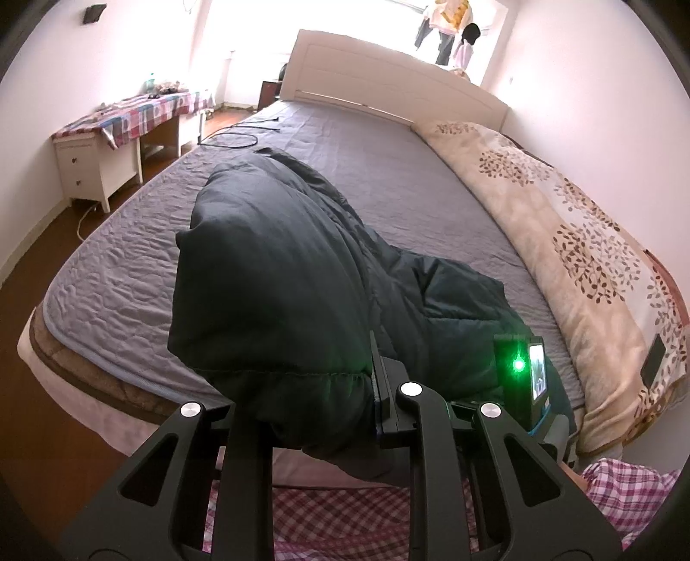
* **the grey bed cover at column 388, row 164 / the dark green puffer jacket at column 275, row 276 distance (metres):** 0.941
* **est. distance point column 516, row 342 to the green light at column 518, row 364 (metres):** 0.017
* **the white headboard at column 388, row 86 camera distance (metres):** 1.547
